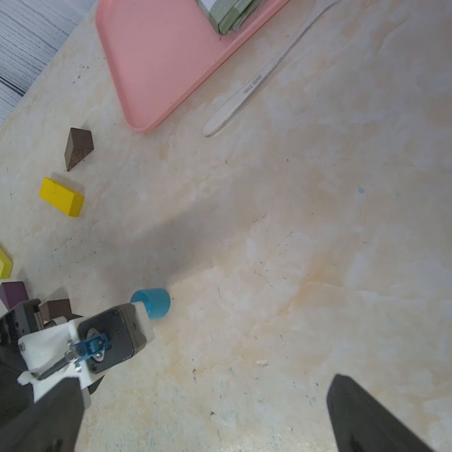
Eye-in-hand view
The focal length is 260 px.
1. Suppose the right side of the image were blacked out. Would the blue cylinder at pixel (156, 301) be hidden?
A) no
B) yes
A
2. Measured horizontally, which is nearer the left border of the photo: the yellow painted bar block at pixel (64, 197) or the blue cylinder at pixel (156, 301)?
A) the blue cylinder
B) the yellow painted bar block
B
